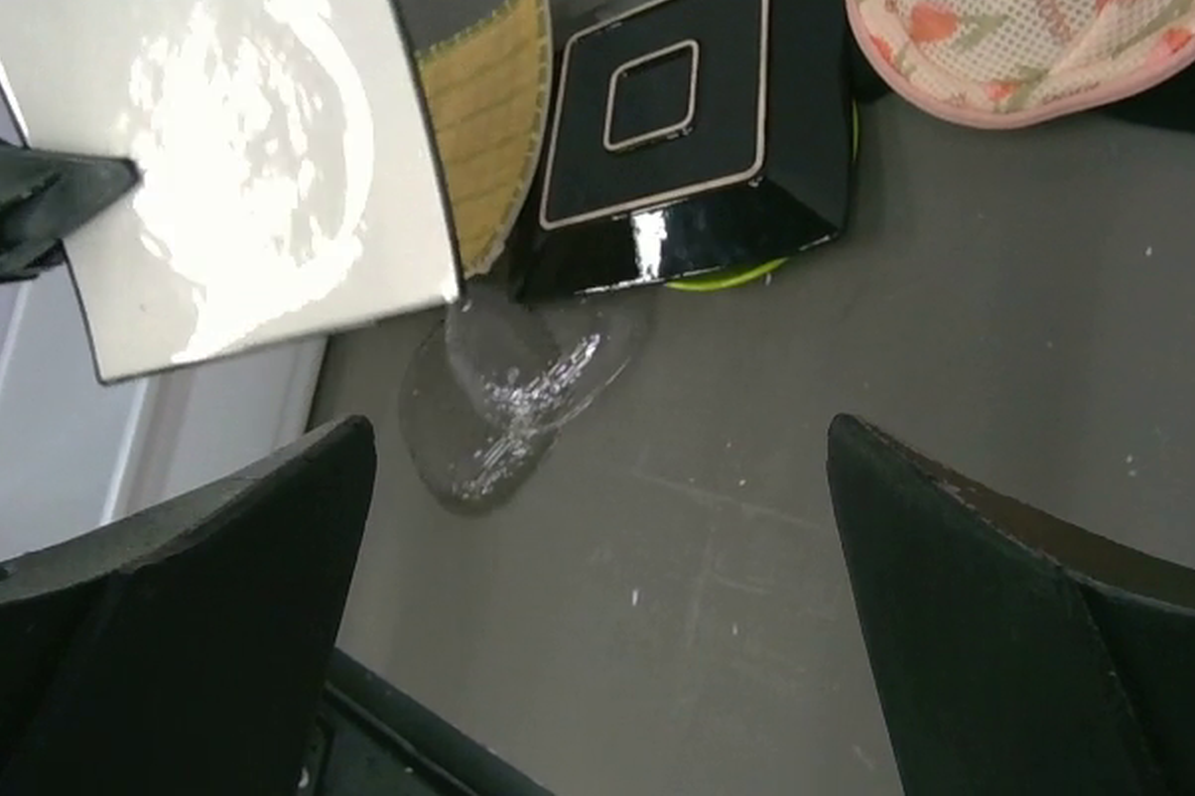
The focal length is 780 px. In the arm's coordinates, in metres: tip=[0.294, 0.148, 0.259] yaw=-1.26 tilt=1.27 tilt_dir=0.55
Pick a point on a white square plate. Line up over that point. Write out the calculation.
White square plate: pixel (215, 42)
Spot straight below the gripper: (938, 513)
Offset right in the picture ≈ -0.255 m
Offset up in the picture ≈ 0.222 m
Picture right, in the arm's axes = (cos(yaw), sin(yaw)) = (cos(-1.26), sin(-1.26)) = (0.306, -0.952)
Picture up, in the arm's axes = (-sin(yaw), cos(yaw)) = (0.952, 0.306)
Move = offset right * picture right + offset up * picture up = -0.255 * (0.306, -0.952) + 0.222 * (0.952, 0.306) = (0.133, 0.311) m
Target = tip + move = (0.294, 0.148) + (0.133, 0.311) = (0.427, 0.459) m
Length of the move = sqrt(0.133^2 + 0.311^2) = 0.338 m
Lined up before moving (within 0.02 m)? 0.338 >= 0.02, so no
